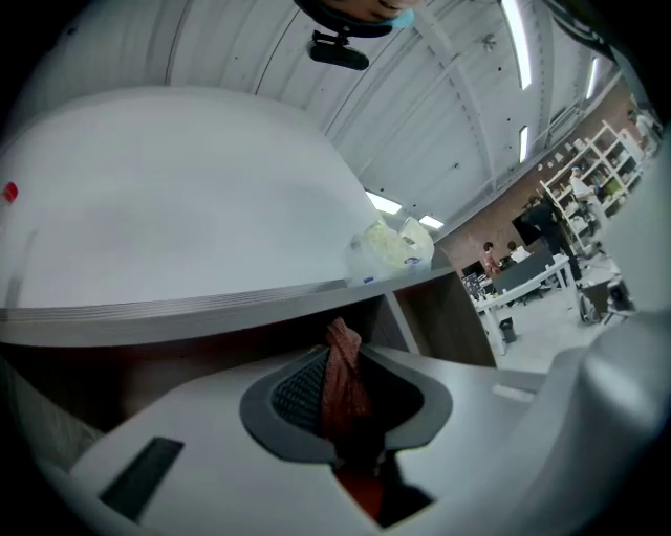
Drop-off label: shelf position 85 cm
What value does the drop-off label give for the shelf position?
85 cm
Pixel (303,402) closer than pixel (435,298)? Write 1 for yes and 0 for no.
1
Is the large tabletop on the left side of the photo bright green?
No, the large tabletop is white or pale grey.
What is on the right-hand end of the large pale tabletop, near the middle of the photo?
It is a translucent plastic bag with something pale green or yellowish in it.
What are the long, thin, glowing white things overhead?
They are ceiling lights.
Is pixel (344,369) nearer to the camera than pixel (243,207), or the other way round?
pixel (344,369)
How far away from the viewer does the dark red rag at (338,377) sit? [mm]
97mm
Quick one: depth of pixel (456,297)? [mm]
283mm
